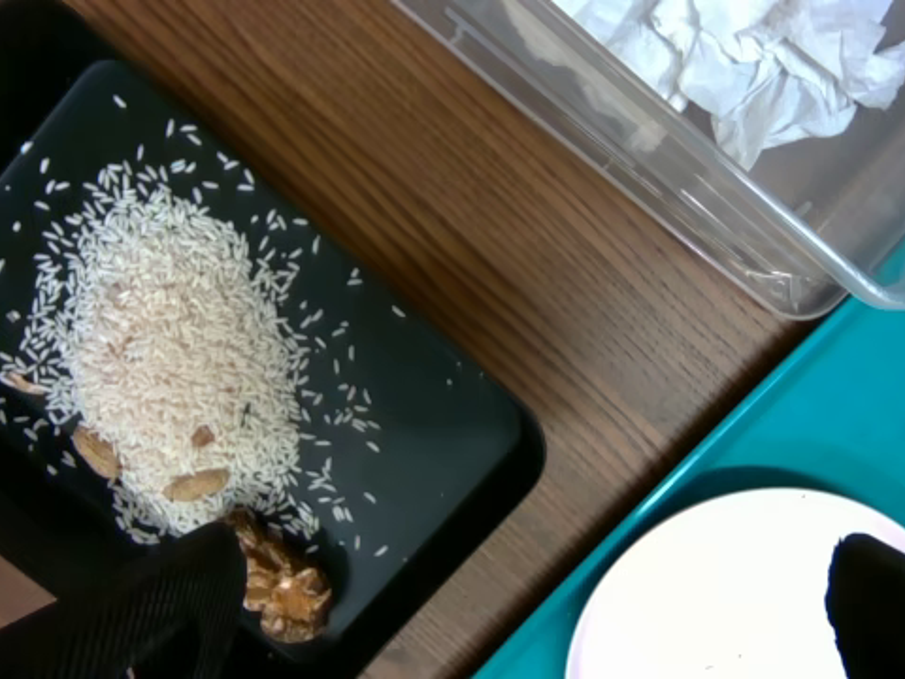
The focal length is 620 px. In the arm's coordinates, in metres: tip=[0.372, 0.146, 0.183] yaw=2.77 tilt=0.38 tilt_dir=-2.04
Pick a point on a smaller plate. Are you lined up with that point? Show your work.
Smaller plate: at (707, 604)
Going straight down, the gripper lands at: (521, 380)
Error right in the picture ≈ 0.089 m
Error up in the picture ≈ -0.105 m
Picture right, in the arm's axes = (cos(yaw), sin(yaw)) = (cos(2.77), sin(2.77)) = (-0.932, 0.363)
Picture up, in the arm's axes = (-sin(yaw), cos(yaw)) = (-0.363, -0.932)
Move = error right · picture right + error up · picture up = 0.089 · (-0.932, 0.363) + (-0.105) · (-0.363, -0.932) = (-0.045, 0.130) m
New position = tip + move = (0.372, 0.146) + (-0.045, 0.130) = (0.327, 0.276) m
Distance to move = √((-0.045)² + 0.130²) = 0.138 m
Lined up (within 0.02 m)? 0.138 ≥ 0.02, so no
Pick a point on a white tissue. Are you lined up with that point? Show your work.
White tissue: at (773, 63)
Going straight down, the gripper lands at: (521, 380)
Error right in the picture ≈ 0.095 m
Error up in the picture ≈ 0.128 m
Picture right, in the arm's axes = (cos(yaw), sin(yaw)) = (cos(2.77), sin(2.77)) = (-0.932, 0.363)
Picture up, in the arm's axes = (-sin(yaw), cos(yaw)) = (-0.363, -0.932)
Move = error right · picture right + error up · picture up = 0.095 · (-0.932, 0.363) + 0.128 · (-0.363, -0.932) = (-0.135, -0.085) m
New position = tip + move = (0.372, 0.146) + (-0.135, -0.085) = (0.237, 0.061) m
Distance to move = √((-0.135)² + (-0.085)²) = 0.160 m
Lined up (within 0.02 m)? 0.160 ≥ 0.02, so no
